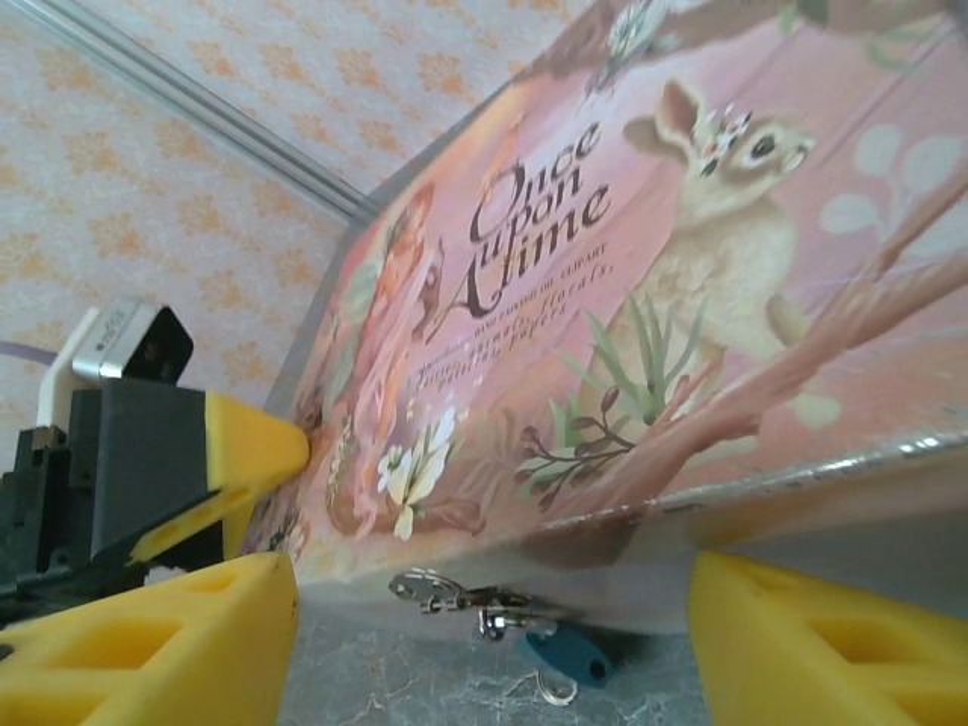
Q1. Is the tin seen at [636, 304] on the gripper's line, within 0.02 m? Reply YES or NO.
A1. NO

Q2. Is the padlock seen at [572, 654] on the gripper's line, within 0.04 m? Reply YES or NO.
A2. NO

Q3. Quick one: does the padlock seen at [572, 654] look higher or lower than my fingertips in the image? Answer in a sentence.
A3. In the image, the padlock seen at [572, 654] appears lower than the fingertips.

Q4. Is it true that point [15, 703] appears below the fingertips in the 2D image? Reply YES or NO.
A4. YES.

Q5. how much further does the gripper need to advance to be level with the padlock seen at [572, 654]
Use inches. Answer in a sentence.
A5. For the fingertips to be even with the padlock seen at [572, 654], the arm must advance 1.6 in.

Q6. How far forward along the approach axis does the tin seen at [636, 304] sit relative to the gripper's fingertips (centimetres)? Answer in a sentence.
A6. Ignoring sideways offset, the tin seen at [636, 304] is ahead of the fingertips along the tool axis by 3.2 cm.

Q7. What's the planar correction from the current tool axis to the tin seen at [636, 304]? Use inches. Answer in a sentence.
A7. In the gripper frame, pointing the fingers straight at the tin seen at [636, 304] calls for a shift of 1.0 in to the right and 1.3 in up.

